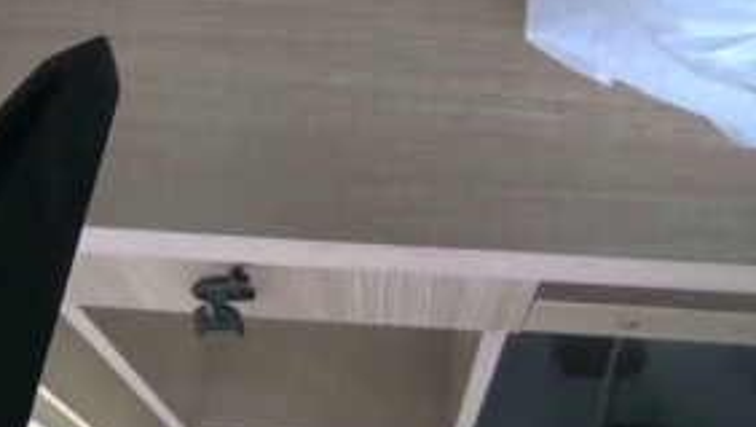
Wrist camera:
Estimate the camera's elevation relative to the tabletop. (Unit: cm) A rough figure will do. 33
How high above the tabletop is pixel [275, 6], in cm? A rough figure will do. 0
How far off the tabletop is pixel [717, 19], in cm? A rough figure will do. 7
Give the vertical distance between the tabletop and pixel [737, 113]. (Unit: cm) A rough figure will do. 4
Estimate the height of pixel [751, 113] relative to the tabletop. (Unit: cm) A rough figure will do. 4
